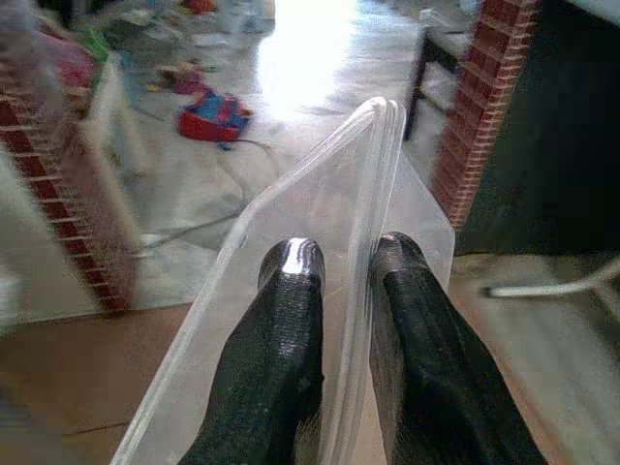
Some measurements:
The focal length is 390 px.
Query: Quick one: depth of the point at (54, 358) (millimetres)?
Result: 846 mm
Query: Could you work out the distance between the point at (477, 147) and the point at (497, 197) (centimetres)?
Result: 15 cm
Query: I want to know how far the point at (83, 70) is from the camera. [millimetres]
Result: 927 mm
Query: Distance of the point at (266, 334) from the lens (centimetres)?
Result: 6 cm
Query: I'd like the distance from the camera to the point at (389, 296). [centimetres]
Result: 7 cm
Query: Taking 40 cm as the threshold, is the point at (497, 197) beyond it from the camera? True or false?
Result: true
